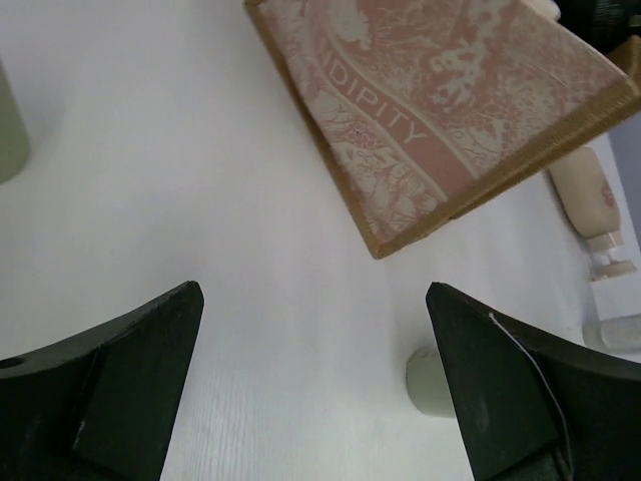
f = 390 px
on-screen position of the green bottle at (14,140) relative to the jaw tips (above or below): Above
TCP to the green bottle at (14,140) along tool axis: 151 millimeters
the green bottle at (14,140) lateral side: Left
